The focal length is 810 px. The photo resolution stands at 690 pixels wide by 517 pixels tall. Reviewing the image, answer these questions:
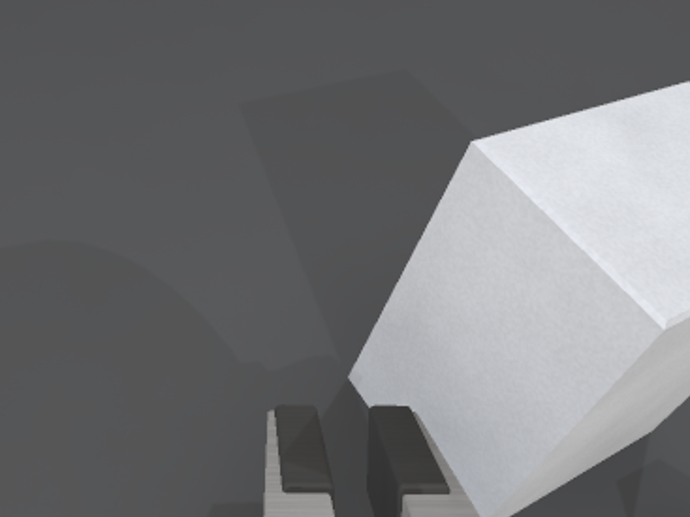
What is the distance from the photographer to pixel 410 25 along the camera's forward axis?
12.21 inches

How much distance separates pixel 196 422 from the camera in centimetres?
17.4

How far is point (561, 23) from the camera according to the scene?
344 millimetres

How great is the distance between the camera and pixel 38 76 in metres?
0.23

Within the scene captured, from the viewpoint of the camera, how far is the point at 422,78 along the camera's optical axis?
28.7 centimetres

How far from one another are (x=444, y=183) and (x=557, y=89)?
0.08 metres

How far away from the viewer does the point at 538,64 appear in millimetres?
315

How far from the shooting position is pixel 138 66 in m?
0.25

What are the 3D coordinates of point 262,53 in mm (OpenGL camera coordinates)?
(-28, 70, -271)

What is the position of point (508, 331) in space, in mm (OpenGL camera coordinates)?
(28, -12, -147)

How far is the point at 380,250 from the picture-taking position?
8.82 inches

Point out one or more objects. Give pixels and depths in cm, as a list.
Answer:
- box [593, 284]: 13.0 cm
